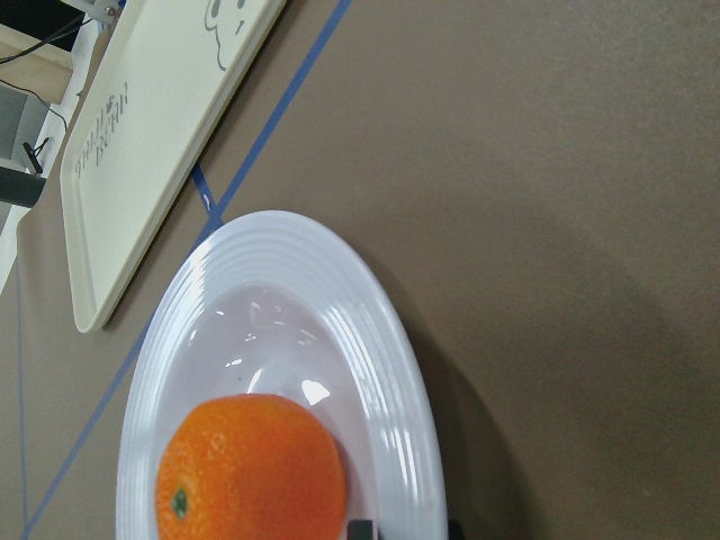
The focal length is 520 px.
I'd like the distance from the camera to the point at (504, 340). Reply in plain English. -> Its depth is about 169 millimeters.
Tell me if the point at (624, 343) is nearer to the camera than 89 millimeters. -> no
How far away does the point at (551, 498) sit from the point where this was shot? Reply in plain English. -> 149 millimeters or so.
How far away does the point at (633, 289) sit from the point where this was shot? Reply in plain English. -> About 143 millimeters from the camera.
